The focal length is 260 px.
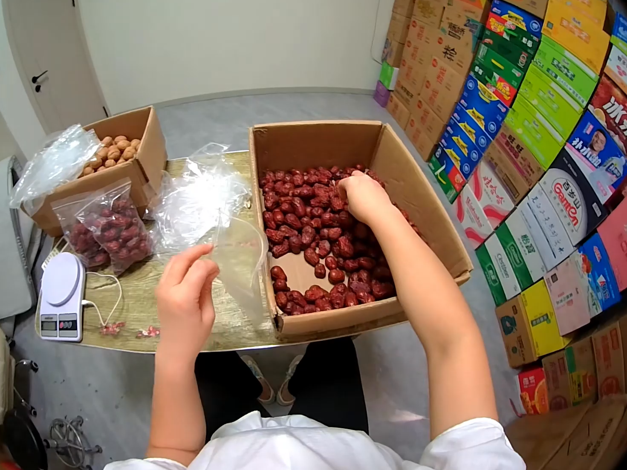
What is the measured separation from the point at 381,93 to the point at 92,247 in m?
2.688

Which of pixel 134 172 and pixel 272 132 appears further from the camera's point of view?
pixel 272 132

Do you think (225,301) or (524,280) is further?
(524,280)

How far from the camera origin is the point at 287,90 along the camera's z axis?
76.66 inches

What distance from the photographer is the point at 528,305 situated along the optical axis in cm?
101.7

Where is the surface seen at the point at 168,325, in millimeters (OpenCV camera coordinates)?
(-156, 100, 242)

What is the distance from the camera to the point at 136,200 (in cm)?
46.6

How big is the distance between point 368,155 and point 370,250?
0.316 m

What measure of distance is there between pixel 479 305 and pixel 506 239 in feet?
1.351

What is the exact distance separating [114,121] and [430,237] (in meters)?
0.807

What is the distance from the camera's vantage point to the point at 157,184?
0.515 meters

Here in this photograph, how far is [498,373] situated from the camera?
1.010m

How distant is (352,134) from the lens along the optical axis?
2.024 ft

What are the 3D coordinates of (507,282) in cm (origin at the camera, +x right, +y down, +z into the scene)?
(113.2, 27.3, 119.1)

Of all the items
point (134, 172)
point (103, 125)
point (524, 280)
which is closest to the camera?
point (134, 172)

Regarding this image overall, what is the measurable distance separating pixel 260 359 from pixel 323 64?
86.70 inches

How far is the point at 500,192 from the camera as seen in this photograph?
1238 millimetres

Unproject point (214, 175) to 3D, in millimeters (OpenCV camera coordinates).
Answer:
(-247, -150, 611)

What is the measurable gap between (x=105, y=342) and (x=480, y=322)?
64.68 inches

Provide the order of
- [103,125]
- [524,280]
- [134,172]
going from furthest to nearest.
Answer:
[524,280]
[103,125]
[134,172]

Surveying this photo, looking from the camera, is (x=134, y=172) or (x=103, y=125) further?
(x=103, y=125)

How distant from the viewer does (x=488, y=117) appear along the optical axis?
1232mm

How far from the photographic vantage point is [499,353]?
1085 mm
